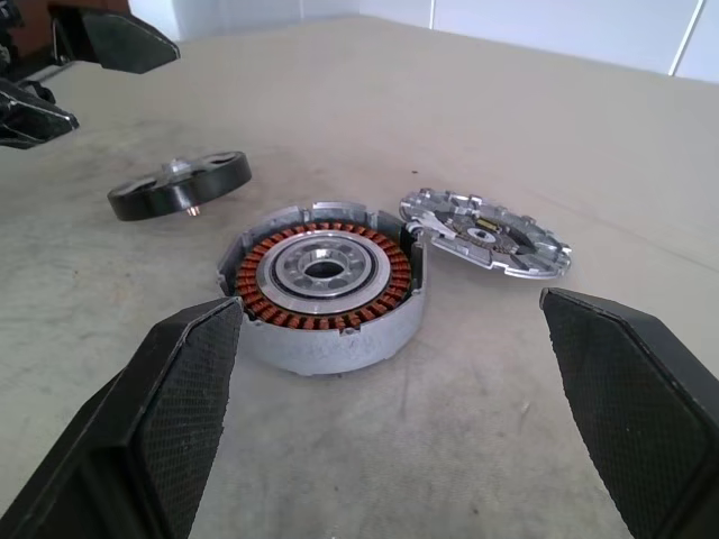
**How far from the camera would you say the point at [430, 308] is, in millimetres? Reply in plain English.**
From where the picture was taken, the point at [430, 308] is about 212 millimetres away.

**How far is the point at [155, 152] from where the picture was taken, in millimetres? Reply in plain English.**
The camera sees the point at [155, 152] at a depth of 359 millimetres.

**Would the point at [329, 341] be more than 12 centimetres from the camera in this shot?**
Yes

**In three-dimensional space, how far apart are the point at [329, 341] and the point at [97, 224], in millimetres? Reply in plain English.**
The point at [97, 224] lies at a distance from the point at [329, 341] of about 195 millimetres.

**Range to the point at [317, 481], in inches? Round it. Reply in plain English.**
In camera coordinates, the point at [317, 481] has a depth of 6 inches.

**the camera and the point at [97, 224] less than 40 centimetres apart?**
Yes

